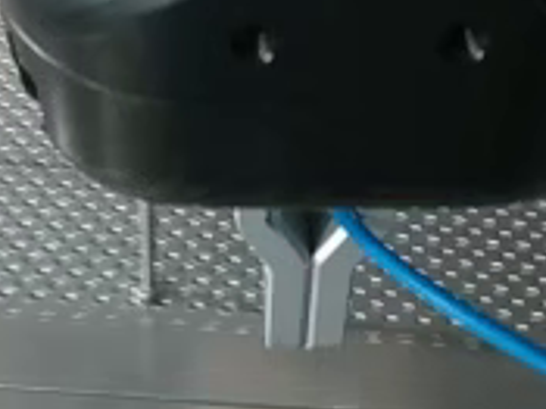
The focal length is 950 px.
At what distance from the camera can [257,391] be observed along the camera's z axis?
54.0 centimetres

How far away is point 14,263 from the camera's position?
59.6 centimetres

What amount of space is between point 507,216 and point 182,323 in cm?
24.1

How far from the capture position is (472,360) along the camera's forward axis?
56.9cm

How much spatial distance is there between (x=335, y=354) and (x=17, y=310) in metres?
0.20

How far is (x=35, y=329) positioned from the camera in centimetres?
55.9

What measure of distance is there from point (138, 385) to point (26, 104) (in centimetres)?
27.2

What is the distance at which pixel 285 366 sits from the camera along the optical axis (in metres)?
0.55

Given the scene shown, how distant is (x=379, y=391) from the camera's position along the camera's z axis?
0.55 meters

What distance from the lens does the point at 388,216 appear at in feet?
2.14

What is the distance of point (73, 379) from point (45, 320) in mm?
49

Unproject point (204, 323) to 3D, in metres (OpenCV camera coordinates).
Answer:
(-0.042, 0.072, 0.574)

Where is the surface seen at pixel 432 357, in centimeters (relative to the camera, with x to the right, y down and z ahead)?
(9.5, 9.2, 56.8)

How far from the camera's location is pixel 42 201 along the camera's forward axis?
63.8 centimetres

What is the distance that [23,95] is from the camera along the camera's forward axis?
719 millimetres

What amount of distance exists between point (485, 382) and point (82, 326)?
0.793ft

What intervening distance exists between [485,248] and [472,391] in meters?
0.12

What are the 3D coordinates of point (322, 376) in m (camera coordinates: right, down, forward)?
(0.029, 0.101, 0.553)
